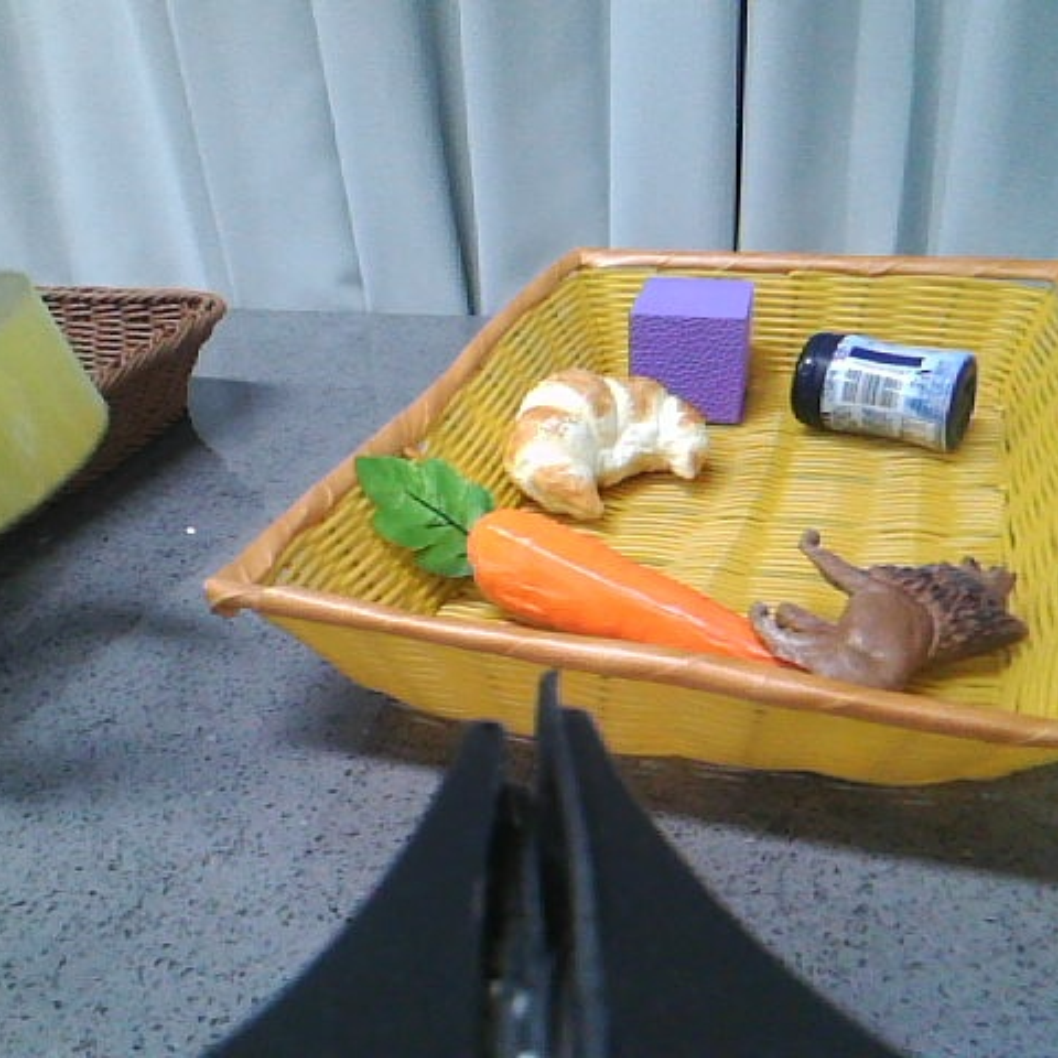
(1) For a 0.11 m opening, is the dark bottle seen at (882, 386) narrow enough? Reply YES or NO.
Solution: YES
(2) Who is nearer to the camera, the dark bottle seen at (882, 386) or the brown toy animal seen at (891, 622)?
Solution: Depth-wise, of the dark bottle seen at (882, 386) and the brown toy animal seen at (891, 622), the nearer is the brown toy animal.
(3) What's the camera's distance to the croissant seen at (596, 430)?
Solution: The z-distance from the camera to the croissant seen at (596, 430) is 51.2 cm.
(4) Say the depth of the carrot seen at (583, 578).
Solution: The estimated depth of the carrot seen at (583, 578) from the camera is 40.3 cm.
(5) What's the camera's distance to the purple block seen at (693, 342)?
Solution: Relative to the camera, the purple block seen at (693, 342) sits at a depth of 55.8 cm.
